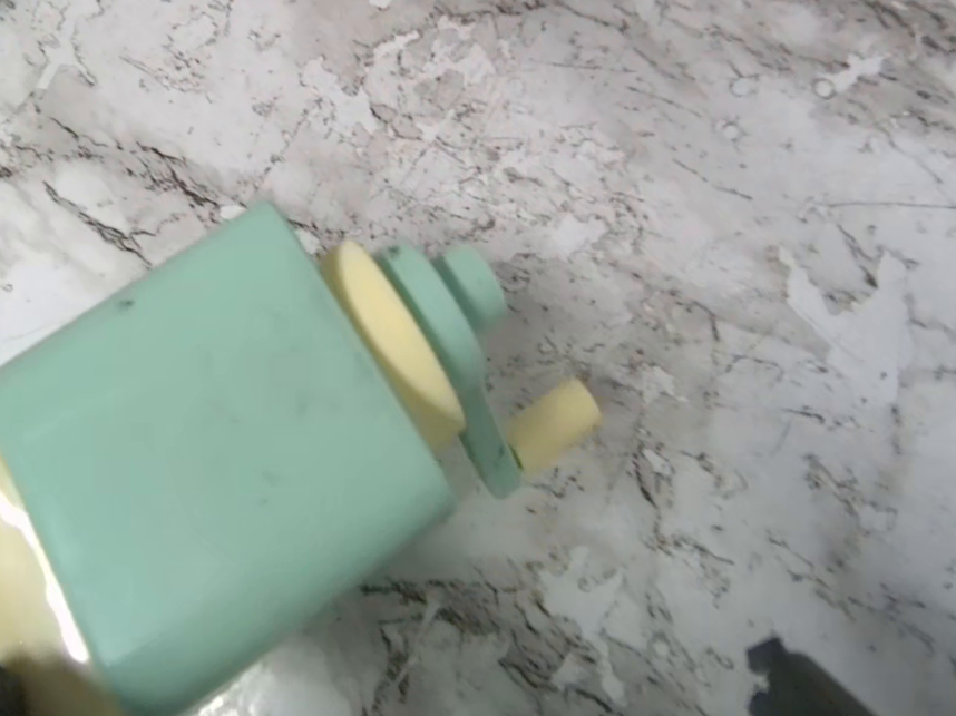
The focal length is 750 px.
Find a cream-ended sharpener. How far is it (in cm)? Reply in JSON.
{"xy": [201, 471], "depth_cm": 9.8}
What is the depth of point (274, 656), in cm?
17.0
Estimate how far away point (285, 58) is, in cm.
21.3
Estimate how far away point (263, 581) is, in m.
0.095
